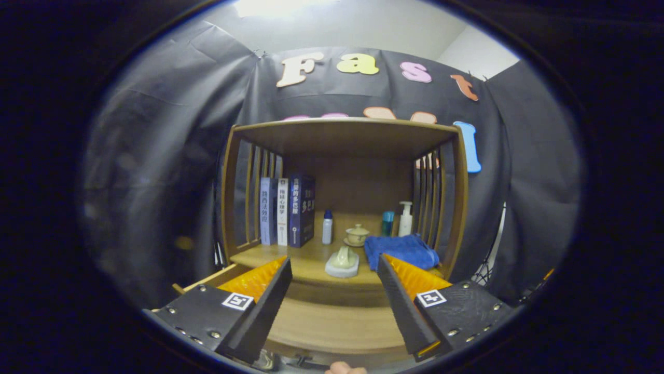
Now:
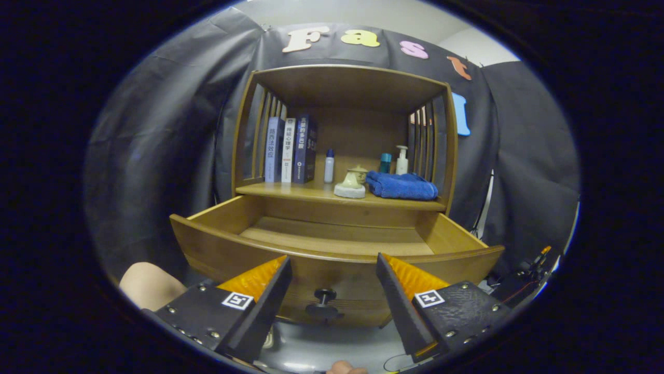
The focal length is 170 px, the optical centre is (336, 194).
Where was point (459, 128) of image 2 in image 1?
[470, 165]
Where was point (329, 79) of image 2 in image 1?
[319, 133]
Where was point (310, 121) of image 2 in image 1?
[305, 180]
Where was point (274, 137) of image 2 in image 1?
[267, 200]
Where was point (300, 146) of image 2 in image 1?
[294, 211]
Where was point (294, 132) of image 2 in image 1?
[287, 195]
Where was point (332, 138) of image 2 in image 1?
[331, 193]
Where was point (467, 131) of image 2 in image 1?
[477, 166]
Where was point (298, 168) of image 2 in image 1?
[293, 233]
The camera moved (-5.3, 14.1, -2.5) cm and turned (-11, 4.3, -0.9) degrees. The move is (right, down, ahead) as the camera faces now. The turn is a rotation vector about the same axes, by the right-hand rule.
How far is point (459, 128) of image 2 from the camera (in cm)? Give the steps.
Match in image 1: (470, 165)
Lens distortion: too large to triangulate
Estimated depth: about 71.6 cm
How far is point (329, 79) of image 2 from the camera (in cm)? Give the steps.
Match in image 1: (319, 133)
Lens distortion: too large to triangulate
Estimated depth: about 42.0 cm
